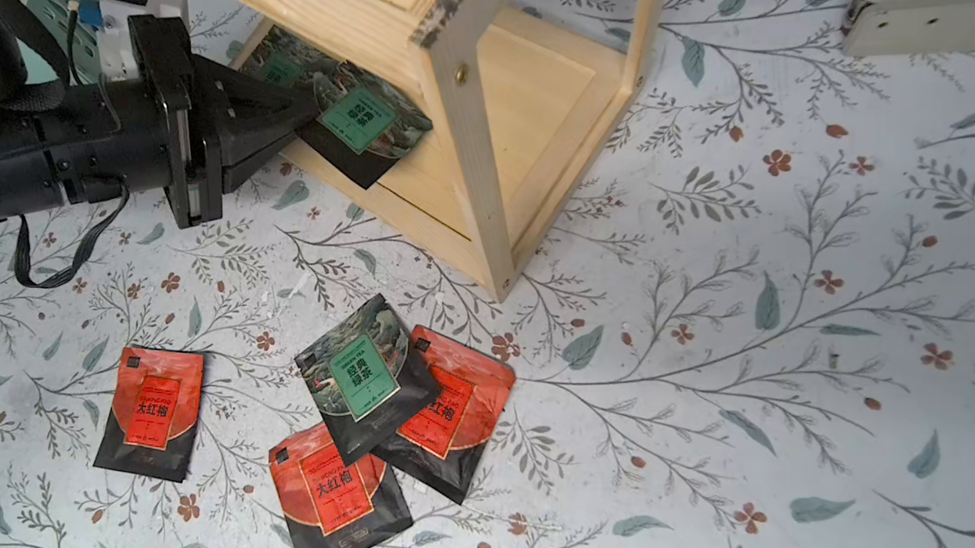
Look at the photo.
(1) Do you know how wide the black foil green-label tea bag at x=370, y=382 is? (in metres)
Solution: approx. 0.077 m
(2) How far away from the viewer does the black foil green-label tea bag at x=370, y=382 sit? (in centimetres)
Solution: approx. 36.5 cm
